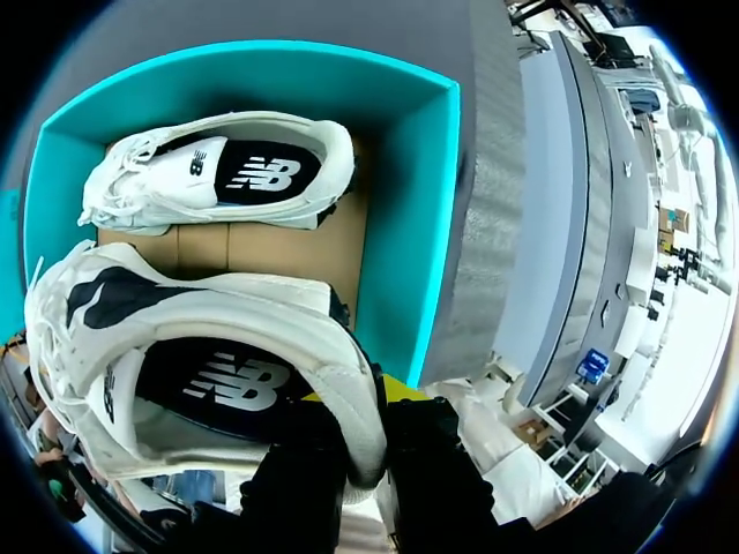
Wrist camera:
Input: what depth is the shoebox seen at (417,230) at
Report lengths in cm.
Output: 15.4 centimeters
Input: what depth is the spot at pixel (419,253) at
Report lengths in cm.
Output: 15.0 centimeters
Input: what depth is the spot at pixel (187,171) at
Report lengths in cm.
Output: 11.7 centimeters
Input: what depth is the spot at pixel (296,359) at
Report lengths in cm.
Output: 7.2 centimeters
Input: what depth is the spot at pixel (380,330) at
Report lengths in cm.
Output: 20.8 centimeters
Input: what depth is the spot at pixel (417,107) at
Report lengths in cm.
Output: 14.7 centimeters
